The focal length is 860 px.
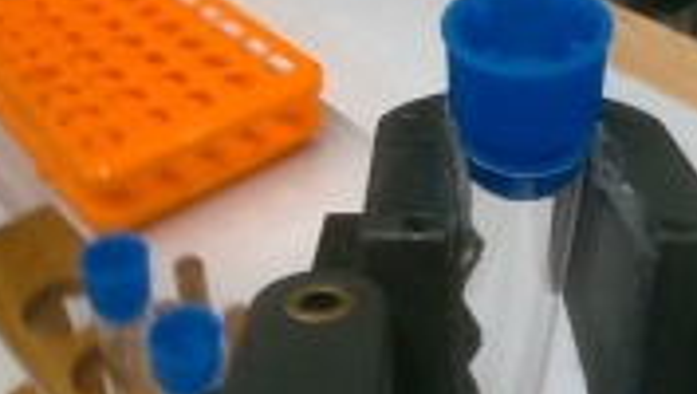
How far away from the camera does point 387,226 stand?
0.074 meters

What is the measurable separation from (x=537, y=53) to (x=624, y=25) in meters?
0.526

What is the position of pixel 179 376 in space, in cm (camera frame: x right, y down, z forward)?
(-3.5, 3.7, 18.9)

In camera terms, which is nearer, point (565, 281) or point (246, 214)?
point (565, 281)

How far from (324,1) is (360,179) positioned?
0.182m

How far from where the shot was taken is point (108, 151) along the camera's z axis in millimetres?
370

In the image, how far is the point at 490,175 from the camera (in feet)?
0.249

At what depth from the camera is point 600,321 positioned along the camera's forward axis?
84 mm

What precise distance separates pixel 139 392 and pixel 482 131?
0.583ft

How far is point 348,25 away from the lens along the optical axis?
533 mm

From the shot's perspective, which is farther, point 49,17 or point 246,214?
point 49,17

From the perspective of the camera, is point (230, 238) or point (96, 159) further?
point (230, 238)

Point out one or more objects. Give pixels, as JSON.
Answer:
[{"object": "clear blue-capped test tube", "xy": [509, 226]}]

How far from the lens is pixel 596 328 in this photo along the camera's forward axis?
8.5 centimetres

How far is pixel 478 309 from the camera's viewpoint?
0.087 m

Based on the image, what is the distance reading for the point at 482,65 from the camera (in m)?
0.068

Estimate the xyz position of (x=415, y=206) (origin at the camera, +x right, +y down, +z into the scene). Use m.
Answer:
(0.006, 0.001, 0.076)

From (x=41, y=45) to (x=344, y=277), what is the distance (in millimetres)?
403
